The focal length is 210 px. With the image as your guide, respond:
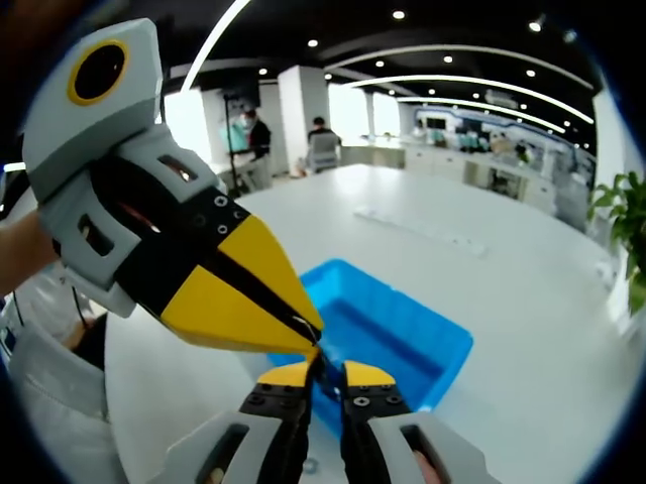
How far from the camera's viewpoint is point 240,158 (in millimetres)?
1904

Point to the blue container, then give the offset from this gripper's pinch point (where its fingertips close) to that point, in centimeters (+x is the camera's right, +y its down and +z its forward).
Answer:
(399,337), offset (7.3, 2.5, 7.8)

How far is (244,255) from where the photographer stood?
69 millimetres

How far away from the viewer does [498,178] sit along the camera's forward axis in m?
3.099

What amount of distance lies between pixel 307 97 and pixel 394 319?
365.0 centimetres

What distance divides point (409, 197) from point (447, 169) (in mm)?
1917

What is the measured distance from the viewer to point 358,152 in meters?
2.679

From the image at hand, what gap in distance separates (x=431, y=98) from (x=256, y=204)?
5672mm

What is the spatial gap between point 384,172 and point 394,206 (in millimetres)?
454

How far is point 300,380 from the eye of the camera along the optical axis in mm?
80

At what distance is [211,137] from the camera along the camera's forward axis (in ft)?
9.118

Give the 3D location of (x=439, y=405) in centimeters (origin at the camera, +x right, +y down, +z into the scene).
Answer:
(10.3, 13.7, 13.7)

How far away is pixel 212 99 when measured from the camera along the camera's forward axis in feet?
8.109

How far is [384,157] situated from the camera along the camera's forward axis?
253.2 cm

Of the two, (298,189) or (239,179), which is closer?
(298,189)

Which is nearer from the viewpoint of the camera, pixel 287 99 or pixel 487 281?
pixel 487 281

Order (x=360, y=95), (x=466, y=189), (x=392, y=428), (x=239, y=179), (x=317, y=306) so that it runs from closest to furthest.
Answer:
(x=392, y=428)
(x=317, y=306)
(x=466, y=189)
(x=239, y=179)
(x=360, y=95)

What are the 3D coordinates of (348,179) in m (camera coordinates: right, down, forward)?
(0.091, -0.301, 0.812)
